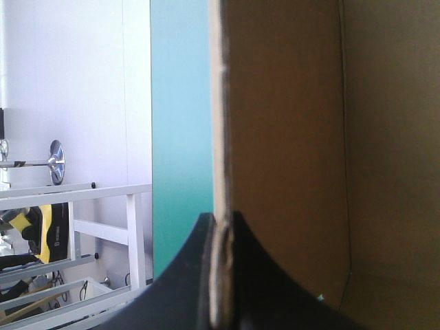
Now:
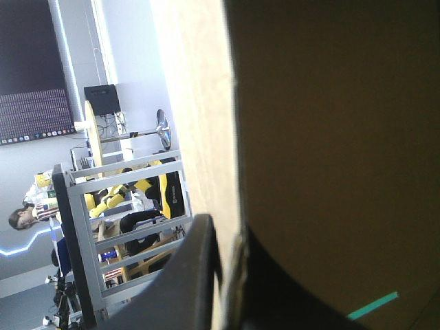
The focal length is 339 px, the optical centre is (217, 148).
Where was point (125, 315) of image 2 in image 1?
on the gripper
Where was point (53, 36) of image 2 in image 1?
out of view
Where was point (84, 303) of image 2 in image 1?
out of view
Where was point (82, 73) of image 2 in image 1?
out of view
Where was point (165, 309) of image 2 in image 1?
on the gripper
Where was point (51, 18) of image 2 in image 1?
out of view
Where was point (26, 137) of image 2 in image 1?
out of view
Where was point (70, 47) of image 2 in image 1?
out of view
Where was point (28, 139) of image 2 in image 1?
out of view
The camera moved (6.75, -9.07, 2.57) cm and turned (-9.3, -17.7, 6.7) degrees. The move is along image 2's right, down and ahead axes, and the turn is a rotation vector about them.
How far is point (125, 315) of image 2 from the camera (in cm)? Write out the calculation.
Same point in image 1: it moves with the camera, so can't triangulate
Estimated depth ≈ 6.2 cm
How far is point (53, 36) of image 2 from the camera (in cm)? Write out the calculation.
Same point in image 1: out of view, so can't triangulate
Estimated depth ≈ 407.8 cm
